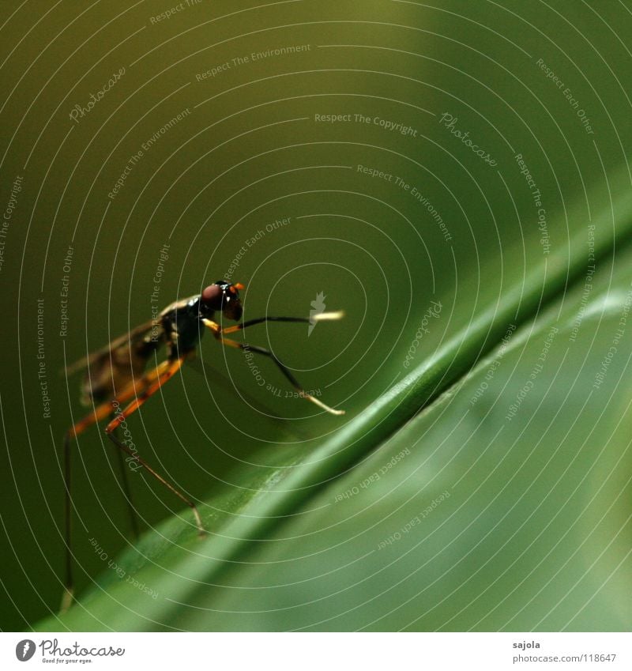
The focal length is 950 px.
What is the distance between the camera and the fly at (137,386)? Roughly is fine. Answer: Estimated at 4 cm.
